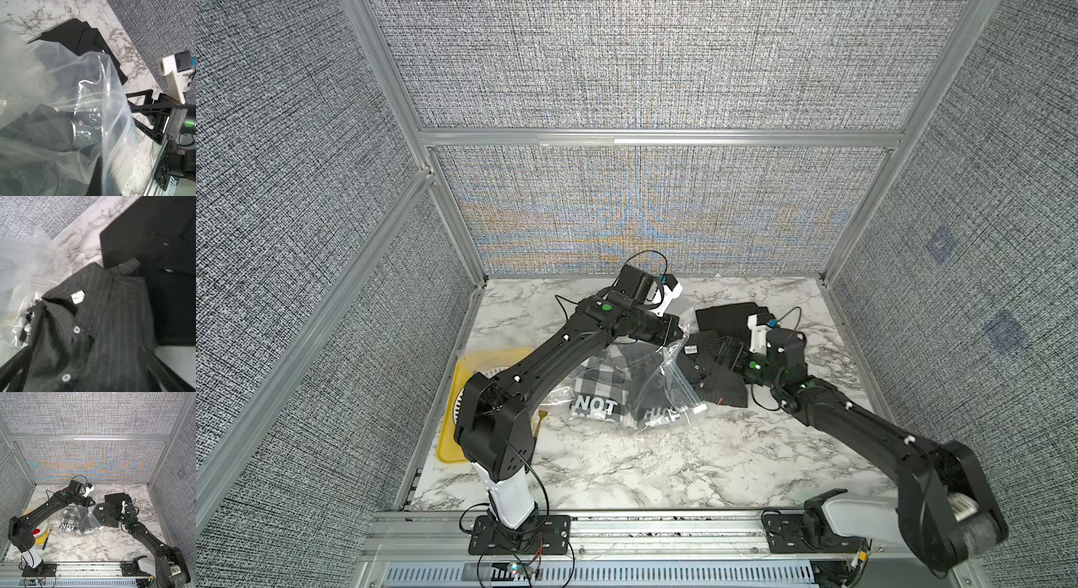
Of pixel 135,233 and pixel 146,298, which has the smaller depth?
Pixel 146,298.

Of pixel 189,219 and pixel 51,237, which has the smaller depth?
Pixel 189,219.

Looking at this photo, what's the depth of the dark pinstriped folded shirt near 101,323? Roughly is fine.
180mm.

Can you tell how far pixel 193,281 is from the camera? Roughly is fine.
171mm.

